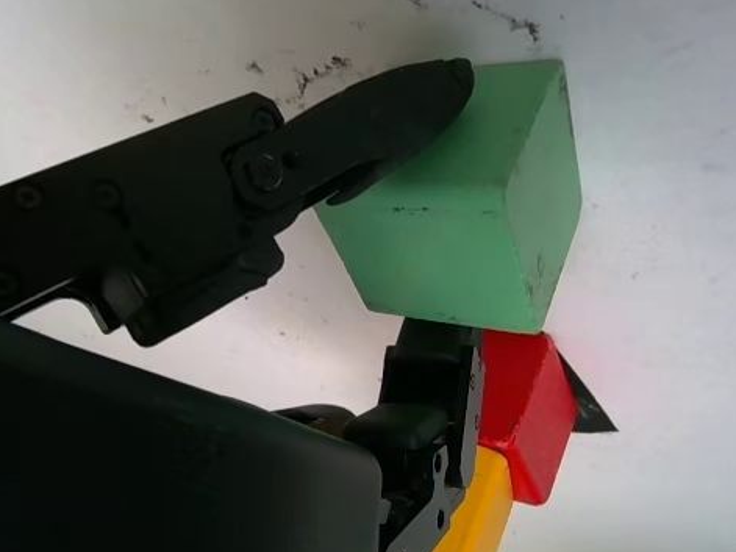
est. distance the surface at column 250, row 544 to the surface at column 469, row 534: 14.2 centimetres.
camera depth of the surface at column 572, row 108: 16.5 centimetres.
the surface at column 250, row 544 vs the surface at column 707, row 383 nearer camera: The surface at column 250, row 544.
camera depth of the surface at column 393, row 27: 16.9 centimetres.
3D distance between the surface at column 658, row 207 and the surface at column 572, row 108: 3.9 centimetres.
